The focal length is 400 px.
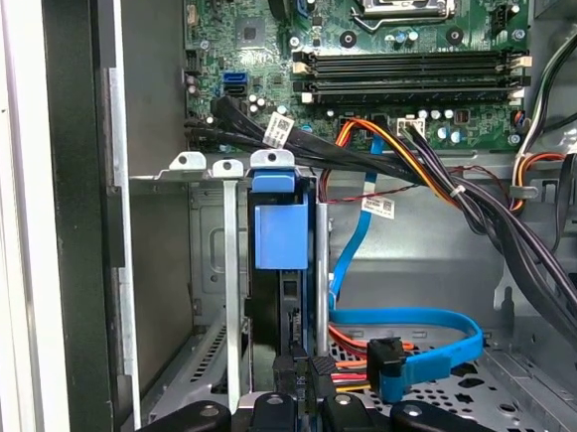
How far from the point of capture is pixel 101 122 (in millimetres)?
145

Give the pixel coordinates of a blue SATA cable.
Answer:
(442, 361)

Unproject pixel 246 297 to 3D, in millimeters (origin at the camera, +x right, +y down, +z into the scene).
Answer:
(-18, 35, 168)

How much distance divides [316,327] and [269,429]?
0.263 ft

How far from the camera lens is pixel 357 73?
0.280 meters

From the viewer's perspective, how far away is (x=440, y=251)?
0.314 m

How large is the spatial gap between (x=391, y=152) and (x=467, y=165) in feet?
0.258

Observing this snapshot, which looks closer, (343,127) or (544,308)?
(544,308)

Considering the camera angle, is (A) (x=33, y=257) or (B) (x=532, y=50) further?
(A) (x=33, y=257)

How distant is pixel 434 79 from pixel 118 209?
232mm

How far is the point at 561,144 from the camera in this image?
293mm

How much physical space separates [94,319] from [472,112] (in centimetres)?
27.4

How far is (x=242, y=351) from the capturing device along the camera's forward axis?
0.558 feet

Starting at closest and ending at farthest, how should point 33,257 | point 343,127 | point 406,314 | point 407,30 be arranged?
point 406,314 < point 343,127 < point 407,30 < point 33,257

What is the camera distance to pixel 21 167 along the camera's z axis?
0.327 meters

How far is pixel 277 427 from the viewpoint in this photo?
9.6cm

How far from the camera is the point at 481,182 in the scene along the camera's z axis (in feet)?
0.982

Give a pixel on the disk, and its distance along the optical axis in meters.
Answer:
(281, 231), 0.159 meters

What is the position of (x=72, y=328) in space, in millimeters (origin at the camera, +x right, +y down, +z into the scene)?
(-84, 44, 149)

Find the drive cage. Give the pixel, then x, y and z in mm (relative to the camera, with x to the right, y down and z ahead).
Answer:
[211,276], at (-63, 49, 319)
